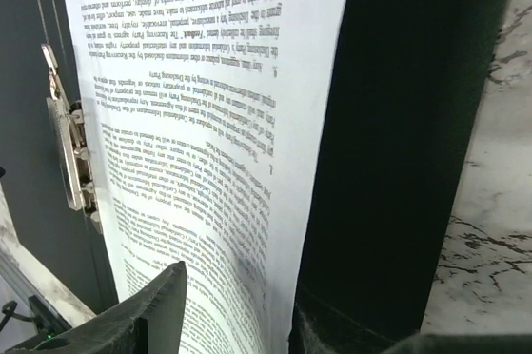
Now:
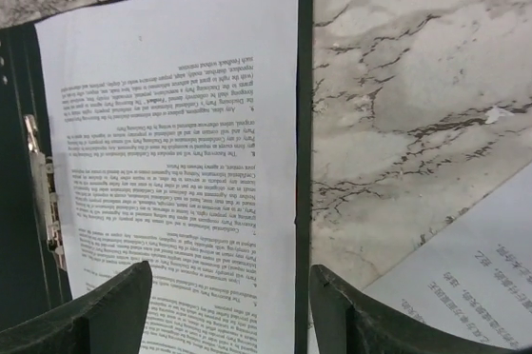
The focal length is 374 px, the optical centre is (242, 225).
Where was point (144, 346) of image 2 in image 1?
[181, 345]
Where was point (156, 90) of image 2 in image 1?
[194, 17]
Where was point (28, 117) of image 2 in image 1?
[46, 48]
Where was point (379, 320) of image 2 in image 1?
on the gripper
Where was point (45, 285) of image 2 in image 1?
[88, 248]
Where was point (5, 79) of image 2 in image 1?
out of view
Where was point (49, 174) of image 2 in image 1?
[79, 124]
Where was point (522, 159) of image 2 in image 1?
out of view
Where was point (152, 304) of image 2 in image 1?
[192, 308]
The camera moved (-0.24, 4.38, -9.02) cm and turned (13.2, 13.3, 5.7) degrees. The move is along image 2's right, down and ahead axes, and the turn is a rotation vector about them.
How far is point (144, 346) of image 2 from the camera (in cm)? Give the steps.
Same point in image 1: (181, 345)
Lens distortion: small
With the camera's turn undone = (181, 345) rotated by (-13.2, -13.3, -5.7) degrees = (93, 474)
Parallax in y = 474 - 346 = 128 px
Pixels from centre = 474 - 225 = 249 px
Depth = (focal length × move down - pixels from centre × move ahead) / parallax = (374 × 4.38 - 249 × (-9.02)) / 128 = (1638.12 - (-2245.98)) / 128 = 3884.1 / 128 = 30.3 cm
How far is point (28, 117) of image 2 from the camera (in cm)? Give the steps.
Same point in image 1: (46, 48)
Lens distortion: small
With the camera's turn undone = (46, 48) rotated by (-13.2, -13.3, -5.7) degrees = (-75, 151)
Parallax in x = -75 - 28 = -103 px
Pixels from centre = -75 - 242 = -317 px
Depth = (focal length × move right - pixels from centre × move ahead) / parallax = (374 × (-0.24) - (-317) × (-9.02)) / (-103) = (-89.76 - 2859.34) / (-103) = -2949.1 / (-103) = 28.6 cm
